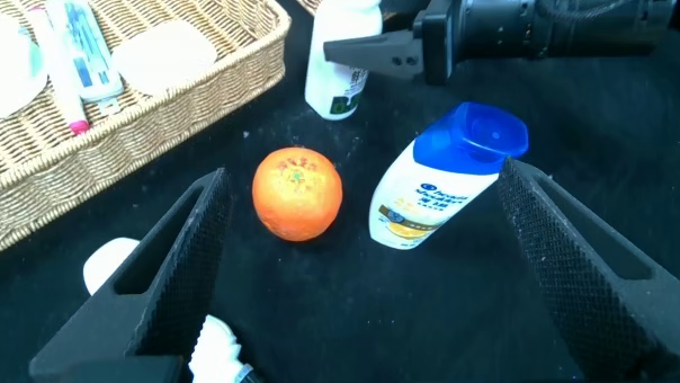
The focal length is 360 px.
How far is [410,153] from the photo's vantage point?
0.22 meters

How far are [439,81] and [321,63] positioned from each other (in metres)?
0.12

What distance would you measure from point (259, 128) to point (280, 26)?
0.10m

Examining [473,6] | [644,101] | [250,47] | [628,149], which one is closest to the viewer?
[473,6]

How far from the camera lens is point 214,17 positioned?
40.7 centimetres

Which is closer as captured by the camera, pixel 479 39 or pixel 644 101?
pixel 479 39

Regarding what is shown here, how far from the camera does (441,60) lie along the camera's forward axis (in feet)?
0.80

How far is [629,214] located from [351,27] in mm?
355

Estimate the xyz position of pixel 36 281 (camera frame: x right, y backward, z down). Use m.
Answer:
(-0.230, -0.270, 0.068)

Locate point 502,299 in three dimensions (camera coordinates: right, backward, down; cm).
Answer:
(14.5, -32.7, 9.6)

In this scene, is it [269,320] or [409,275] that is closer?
[269,320]

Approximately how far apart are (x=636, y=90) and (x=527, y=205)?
0.52 meters

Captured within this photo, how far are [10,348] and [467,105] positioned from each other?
0.34 m

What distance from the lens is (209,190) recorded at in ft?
0.34

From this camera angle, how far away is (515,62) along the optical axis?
468mm

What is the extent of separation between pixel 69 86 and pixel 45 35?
6.8 centimetres

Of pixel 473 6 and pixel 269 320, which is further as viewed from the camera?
pixel 269 320

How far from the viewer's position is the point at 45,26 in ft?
1.11

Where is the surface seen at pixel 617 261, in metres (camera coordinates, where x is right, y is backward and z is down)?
(0.065, -0.085, 0.016)

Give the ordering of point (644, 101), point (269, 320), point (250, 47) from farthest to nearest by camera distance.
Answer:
point (644, 101) → point (250, 47) → point (269, 320)

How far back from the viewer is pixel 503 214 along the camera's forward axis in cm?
36.7

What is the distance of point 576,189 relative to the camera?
394 mm

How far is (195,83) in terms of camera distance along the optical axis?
29.5cm
